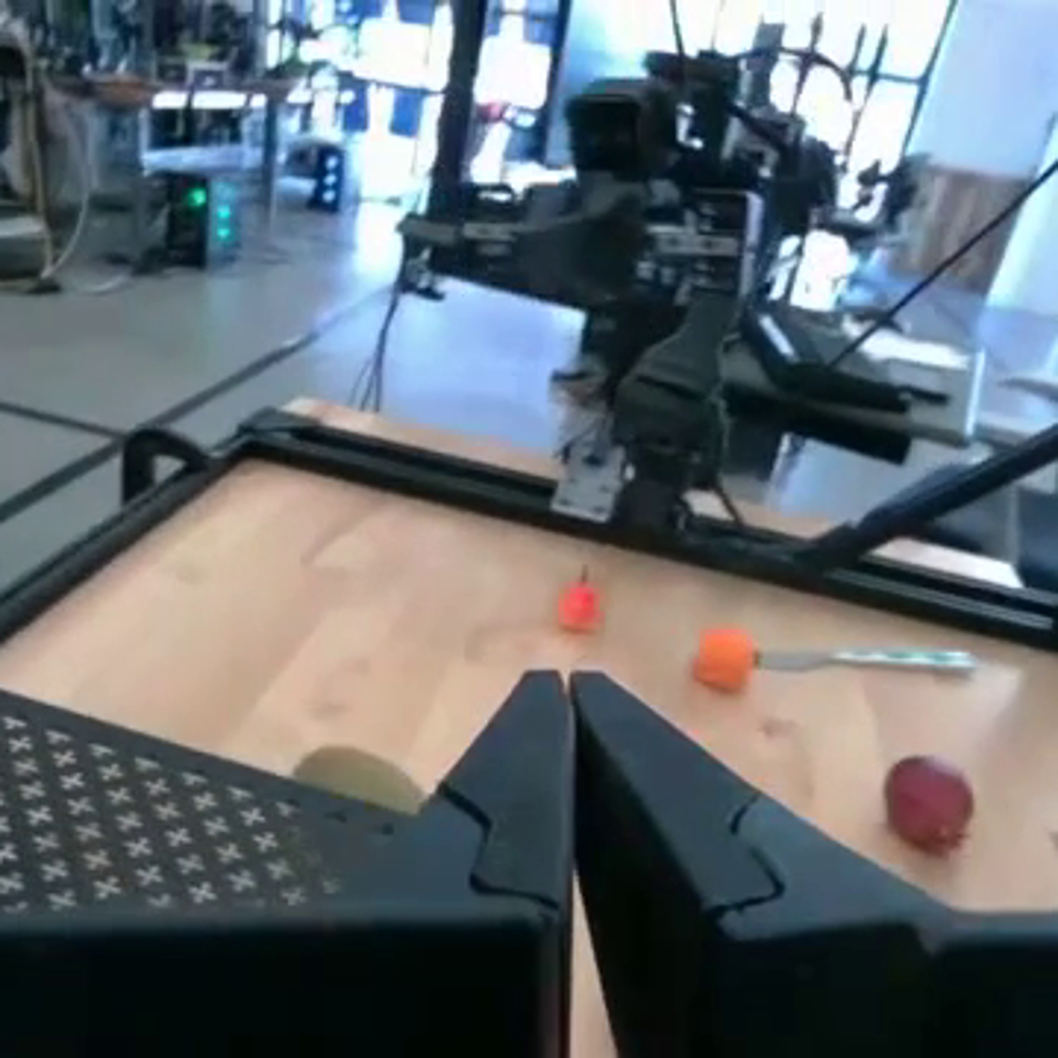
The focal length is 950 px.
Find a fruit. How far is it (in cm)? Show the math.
Location: (924, 789)
Edge pixels: (928, 756), (928, 850)
Apparent span = 850 - 756 = 94 px
Real span: about 5.2 cm
Distance from the camera = focal length * real span / apparent span = 950 * 5.2 / 94 = 52.6 cm
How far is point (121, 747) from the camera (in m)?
0.306
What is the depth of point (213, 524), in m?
0.744
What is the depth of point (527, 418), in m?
3.667
